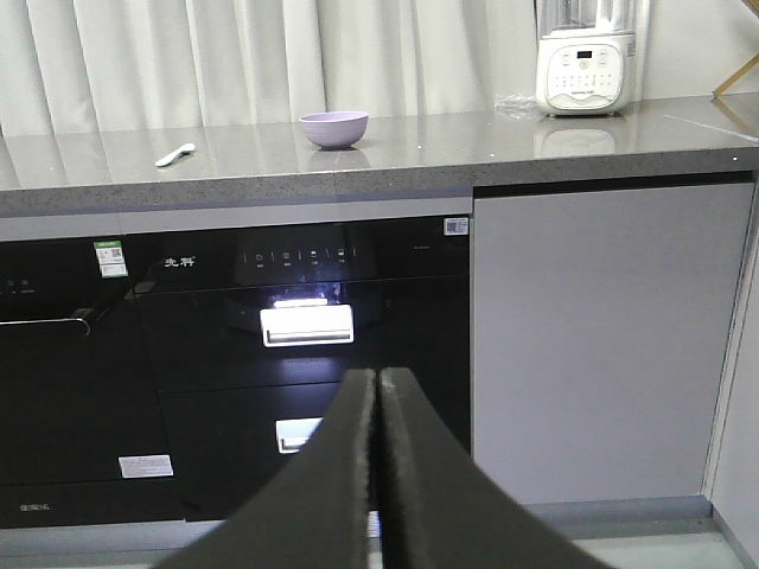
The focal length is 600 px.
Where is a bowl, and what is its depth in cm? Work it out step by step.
Pixel: (336, 129)
Opposite edges: (304, 130), (364, 130)
Apparent size = 364 - 304 = 60 px
Physical size ≈ 11.1 cm
Depth = focal length * physical size / apparent size = 600 * 11.1 / 60 = 111.0 cm
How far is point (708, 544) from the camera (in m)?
1.23
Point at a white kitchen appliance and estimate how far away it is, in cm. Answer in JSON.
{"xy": [586, 46], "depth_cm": 123.6}
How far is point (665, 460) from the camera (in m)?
1.19
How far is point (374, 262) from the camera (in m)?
1.03
